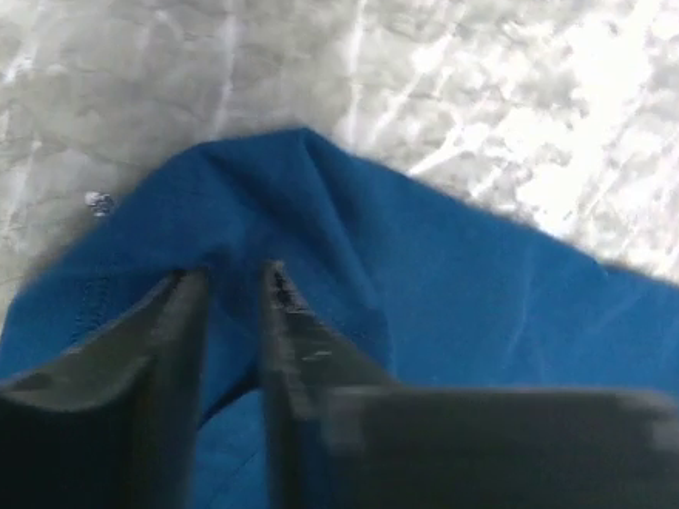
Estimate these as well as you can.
[INFO] fingers to the blue cloth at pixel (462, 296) forward along the tool axis (inches): 0.7
[INFO] lateral gap from the gripper to the blue cloth (inches): right 2.8
